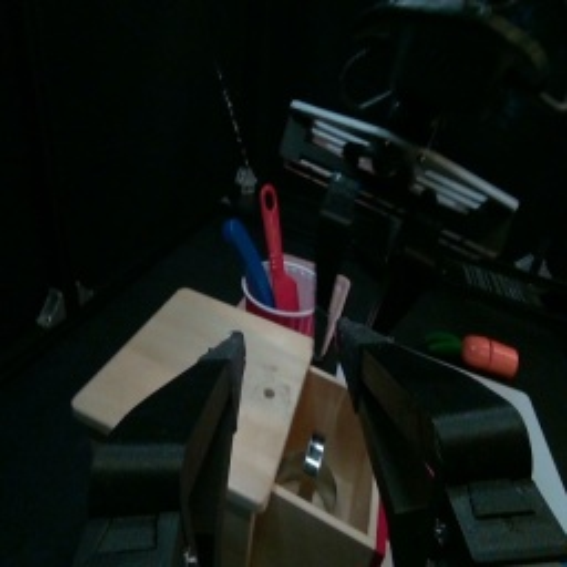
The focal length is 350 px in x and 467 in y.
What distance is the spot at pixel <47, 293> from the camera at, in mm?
The spot at pixel <47, 293> sits about 426 millimetres away.
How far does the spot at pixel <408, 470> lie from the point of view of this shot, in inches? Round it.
I'd estimate 4 inches.
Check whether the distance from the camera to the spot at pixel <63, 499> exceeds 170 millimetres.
yes
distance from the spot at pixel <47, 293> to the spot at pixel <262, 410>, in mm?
Close to 329 millimetres.
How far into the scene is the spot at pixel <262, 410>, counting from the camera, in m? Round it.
Maybe 0.26 metres.
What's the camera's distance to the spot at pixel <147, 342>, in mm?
I'd estimate 291 millimetres.
